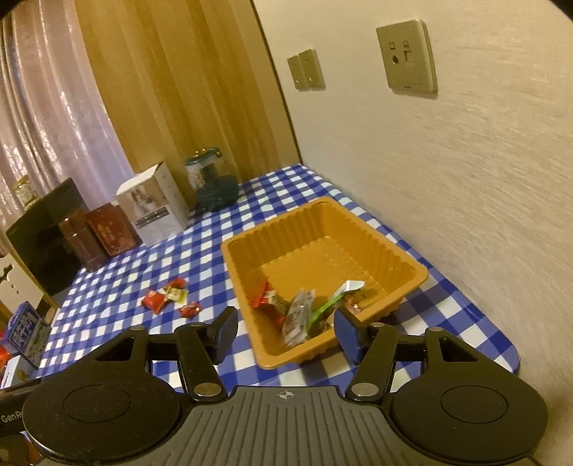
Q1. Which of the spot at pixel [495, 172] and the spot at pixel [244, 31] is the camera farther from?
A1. spot at pixel [244, 31]

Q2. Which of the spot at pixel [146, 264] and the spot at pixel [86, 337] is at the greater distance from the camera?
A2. spot at pixel [146, 264]

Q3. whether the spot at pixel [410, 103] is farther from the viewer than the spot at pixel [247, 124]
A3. no

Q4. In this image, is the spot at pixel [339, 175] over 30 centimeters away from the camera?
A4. yes

